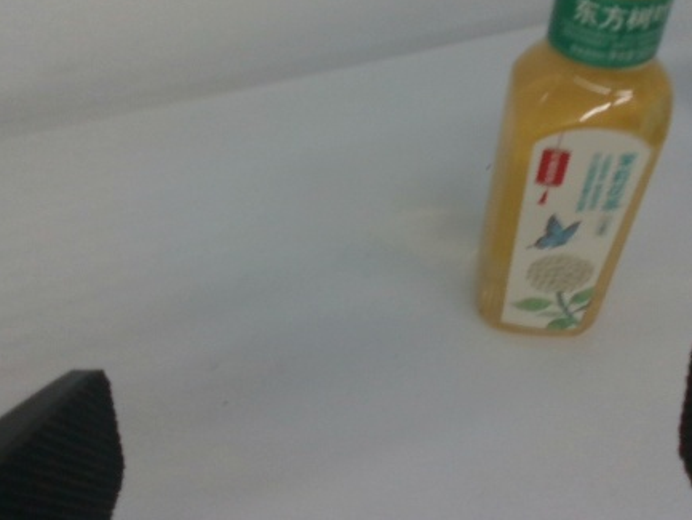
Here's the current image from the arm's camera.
How far does the hand need to go straight ahead to be even with the bottle at x=587, y=109? Report lengths in inches. Reply in plain English.

Around 6.2 in forward.

What is the two-direction offset between the gripper axis and the bottle at x=587, y=109? Report lengths in inches. Reply in plain English.

2.9 in to the right and 0.6 in up.

